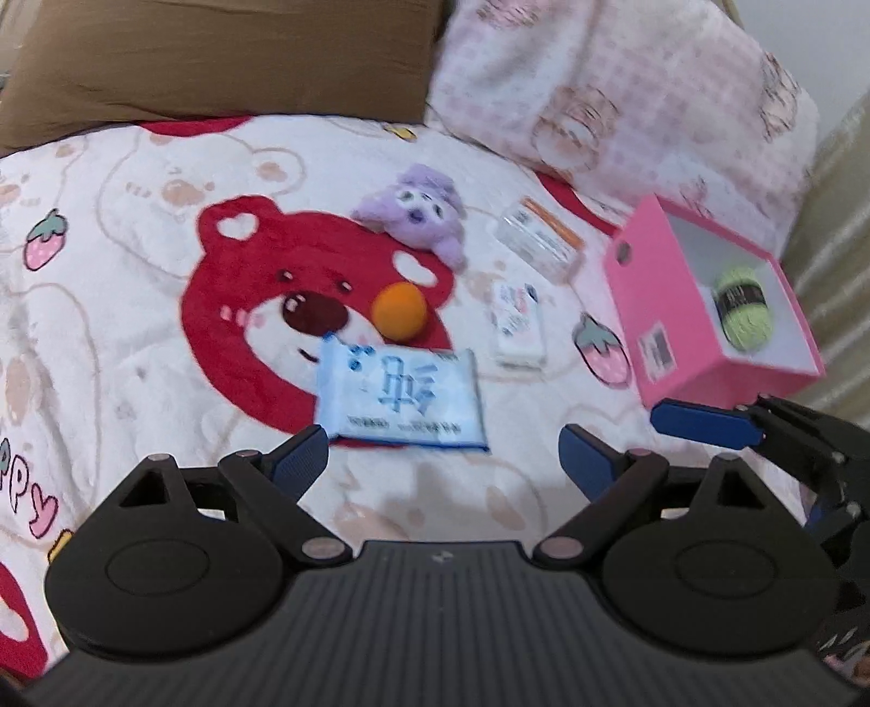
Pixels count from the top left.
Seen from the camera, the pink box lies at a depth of 13.5in.
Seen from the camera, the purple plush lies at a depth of 14.0in.
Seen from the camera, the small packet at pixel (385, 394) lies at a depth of 10.7in.
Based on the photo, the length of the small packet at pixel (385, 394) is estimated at 4.7in.
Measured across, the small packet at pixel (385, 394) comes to 2.7in.
